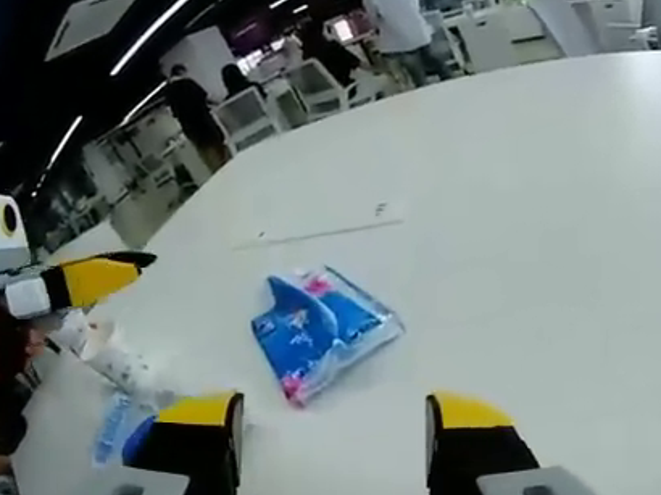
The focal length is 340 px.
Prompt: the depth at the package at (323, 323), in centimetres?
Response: 28.0

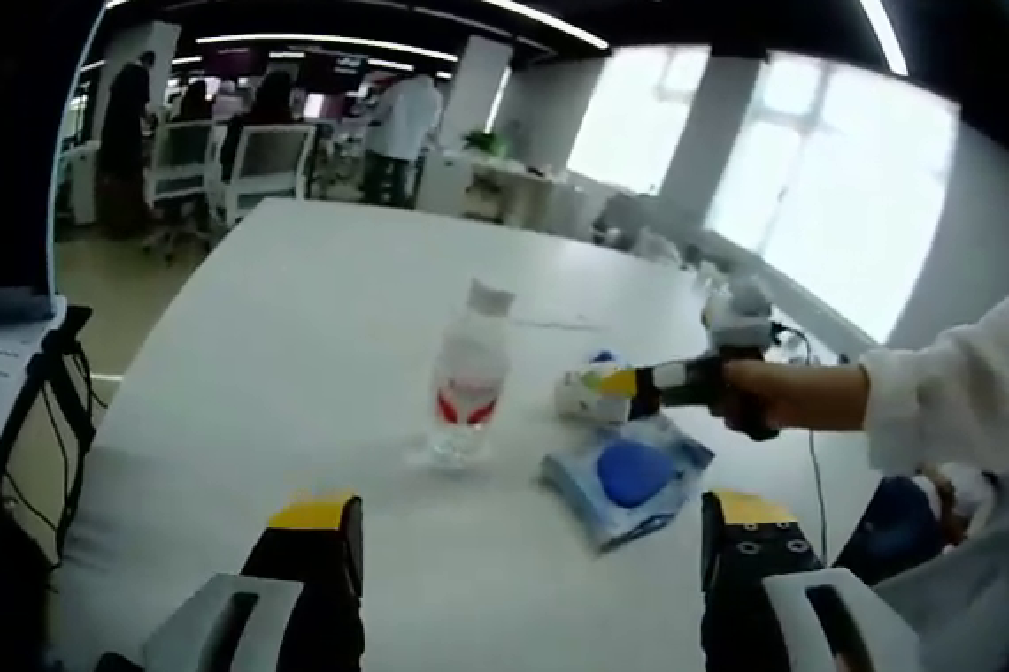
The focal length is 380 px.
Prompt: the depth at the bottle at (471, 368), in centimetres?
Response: 26.7

